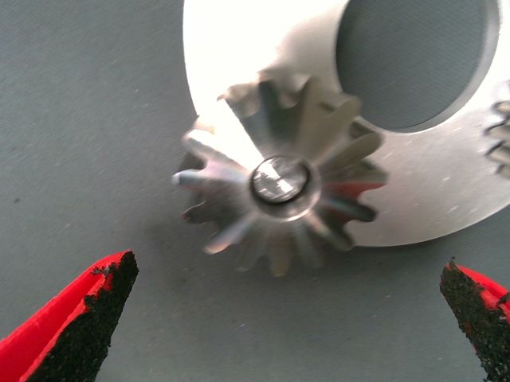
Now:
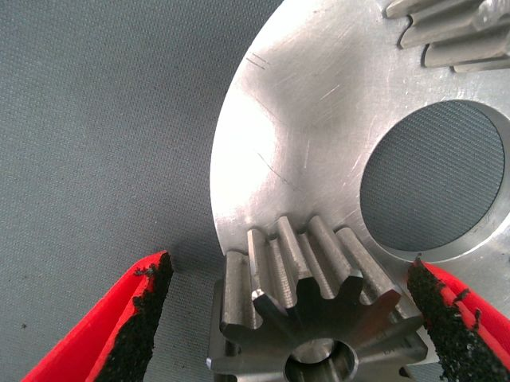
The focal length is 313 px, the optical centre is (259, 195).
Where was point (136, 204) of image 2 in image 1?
[116, 68]
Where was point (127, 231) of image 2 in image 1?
[108, 99]
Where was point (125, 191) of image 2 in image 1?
[104, 54]
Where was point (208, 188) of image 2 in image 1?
[184, 49]
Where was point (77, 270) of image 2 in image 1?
[63, 141]
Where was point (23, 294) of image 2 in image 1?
[14, 165]
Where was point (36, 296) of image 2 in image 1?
[26, 168]
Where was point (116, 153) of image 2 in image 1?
[93, 11]
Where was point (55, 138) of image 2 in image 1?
out of view
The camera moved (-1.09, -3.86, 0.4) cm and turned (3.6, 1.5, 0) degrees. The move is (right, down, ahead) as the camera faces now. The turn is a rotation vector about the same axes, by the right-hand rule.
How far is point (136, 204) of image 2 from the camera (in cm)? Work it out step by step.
In image 1: (116, 68)
Lens distortion: small
Without the rotation = (116, 68) rotated by (-3.6, -1.5, 0) degrees = (109, 89)
Parallax in y = 89 - 204 = -115 px
Pixels from centre = 89 - 195 = -106 px
Depth = (focal length × move down - pixels from centre × move ahead) / parallax = (313 × (-3.86) - (-106) × 0.4) / (-115) = (-1208.18 - (-42.4)) / (-115) = -1165.78 / (-115) = 10.1 cm
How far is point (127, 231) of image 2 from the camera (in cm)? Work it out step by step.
In image 1: (108, 99)
Lens distortion: small
Without the rotation = (108, 99) rotated by (-3.6, -1.5, 0) degrees = (100, 119)
Parallax in y = 119 - 231 = -112 px
Pixels from centre = 119 - 195 = -76 px
Depth = (focal length × move down - pixels from centre × move ahead) / parallax = (313 × (-3.86) - (-76) × 0.4) / (-112) = (-1208.18 - (-30.4)) / (-112) = -1177.78 / (-112) = 10.5 cm
